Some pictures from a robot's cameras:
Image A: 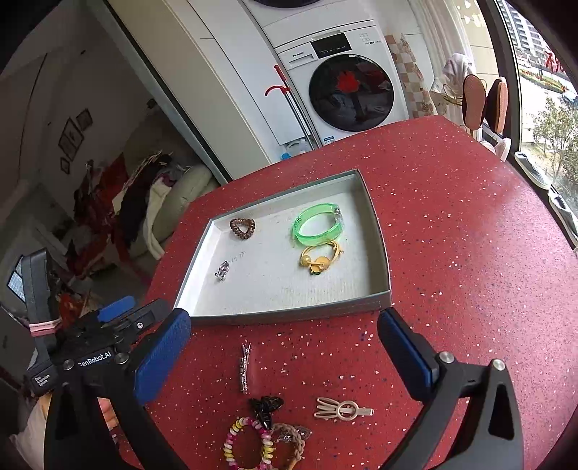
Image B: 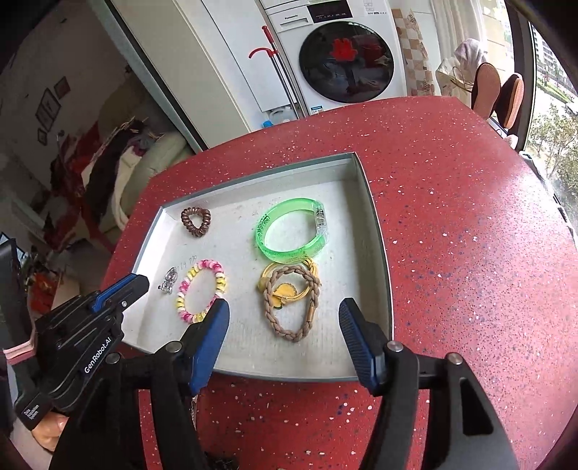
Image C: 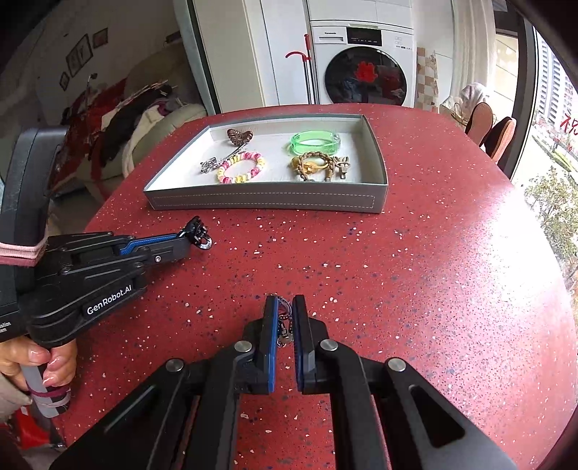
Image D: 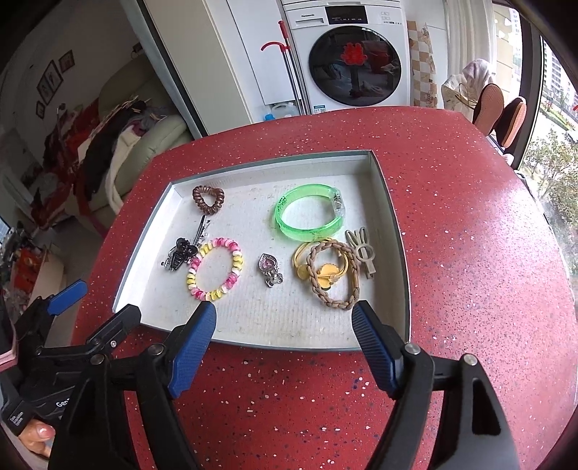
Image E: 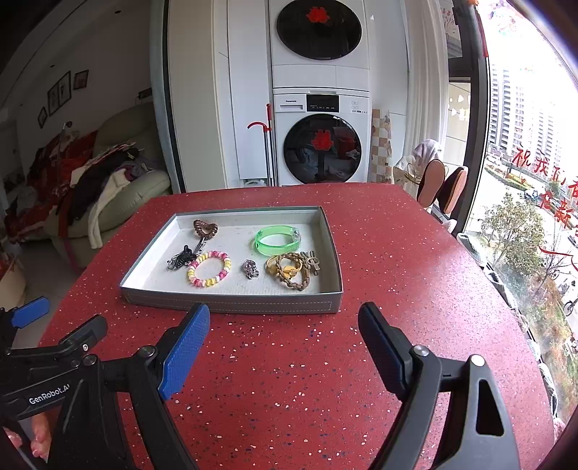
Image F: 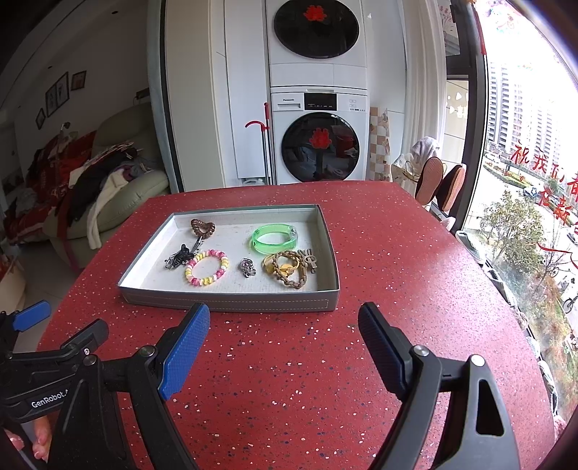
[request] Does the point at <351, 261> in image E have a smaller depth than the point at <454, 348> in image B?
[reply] No
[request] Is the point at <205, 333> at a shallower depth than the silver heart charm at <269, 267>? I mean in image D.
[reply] Yes
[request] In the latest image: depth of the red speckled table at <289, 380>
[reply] ~184 millimeters
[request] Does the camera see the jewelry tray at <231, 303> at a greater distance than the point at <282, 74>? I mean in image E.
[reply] No
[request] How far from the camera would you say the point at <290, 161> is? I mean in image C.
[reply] ~285 millimeters
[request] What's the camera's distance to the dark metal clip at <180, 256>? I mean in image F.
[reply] ~323 millimeters
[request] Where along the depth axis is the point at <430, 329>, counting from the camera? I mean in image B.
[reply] ~134 millimeters
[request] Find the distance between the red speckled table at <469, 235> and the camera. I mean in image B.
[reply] ~155 millimeters
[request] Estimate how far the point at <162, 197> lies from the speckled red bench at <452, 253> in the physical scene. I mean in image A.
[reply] ~1292 millimeters
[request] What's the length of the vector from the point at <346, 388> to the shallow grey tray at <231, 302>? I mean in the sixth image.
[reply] ~153 millimeters
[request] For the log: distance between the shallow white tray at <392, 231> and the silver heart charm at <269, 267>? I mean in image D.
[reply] ~116 millimeters
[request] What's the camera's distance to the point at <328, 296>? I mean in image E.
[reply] ~229 millimeters
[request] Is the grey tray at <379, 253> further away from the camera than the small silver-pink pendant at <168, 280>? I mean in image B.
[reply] No
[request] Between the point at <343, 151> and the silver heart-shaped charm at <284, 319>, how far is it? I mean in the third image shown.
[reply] ~259 millimeters
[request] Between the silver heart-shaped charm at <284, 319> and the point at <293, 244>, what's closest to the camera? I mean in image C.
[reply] The silver heart-shaped charm at <284, 319>
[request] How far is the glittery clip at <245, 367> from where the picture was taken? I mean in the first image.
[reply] ~218 millimeters
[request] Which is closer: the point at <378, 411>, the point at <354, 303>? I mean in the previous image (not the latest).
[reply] The point at <378, 411>
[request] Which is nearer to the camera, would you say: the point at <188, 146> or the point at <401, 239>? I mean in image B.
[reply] The point at <401, 239>
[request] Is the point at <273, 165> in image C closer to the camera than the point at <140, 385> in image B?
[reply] No
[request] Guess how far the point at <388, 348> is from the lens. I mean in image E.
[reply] ~75 millimeters
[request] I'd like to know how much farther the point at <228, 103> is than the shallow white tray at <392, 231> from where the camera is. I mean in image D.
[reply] ~697 millimeters
